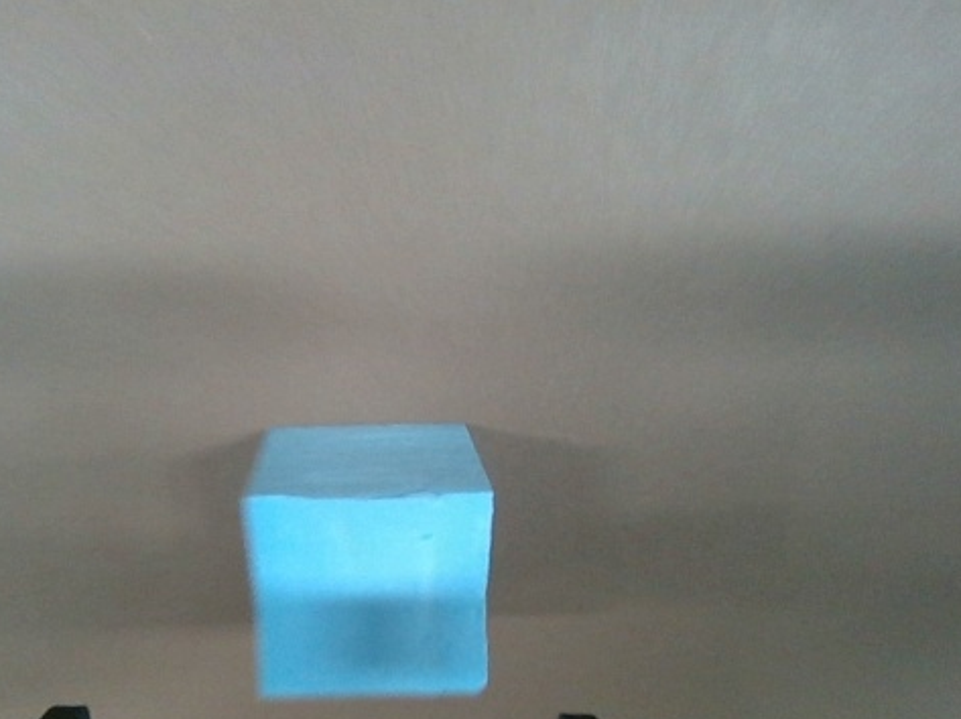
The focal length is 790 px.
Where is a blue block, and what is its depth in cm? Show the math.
Position in the image: (370, 518)
Opposite edges: (248, 560), (488, 560)
Apparent span = 488 − 248 = 240 px
Actual span ≈ 5.7 cm
Depth = focal length × actual span ÷ apparent span = 790 × 5.7 ÷ 240 = 18.8 cm
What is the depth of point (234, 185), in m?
0.218
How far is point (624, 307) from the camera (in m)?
0.229
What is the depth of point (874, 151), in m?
0.215
